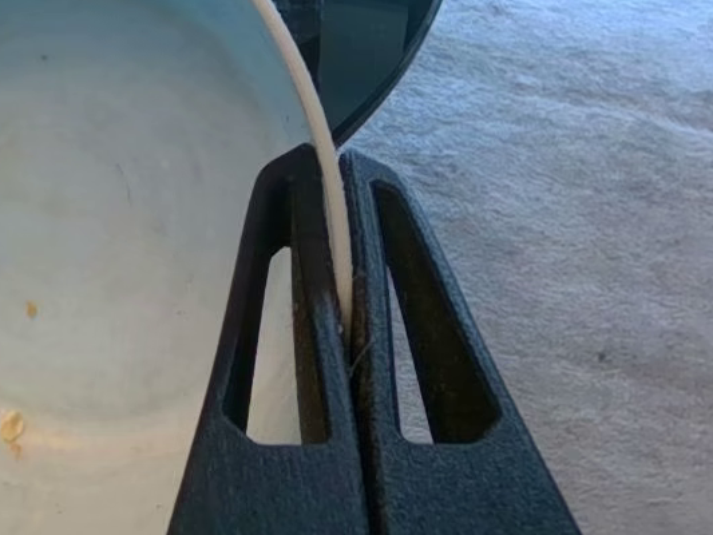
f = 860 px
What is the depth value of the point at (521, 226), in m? 1.062
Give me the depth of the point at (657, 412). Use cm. 91.9
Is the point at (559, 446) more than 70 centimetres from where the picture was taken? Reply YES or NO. YES.
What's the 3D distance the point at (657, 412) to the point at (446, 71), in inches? 22.1
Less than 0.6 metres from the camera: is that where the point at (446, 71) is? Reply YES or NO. NO.
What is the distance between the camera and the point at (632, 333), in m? 0.974
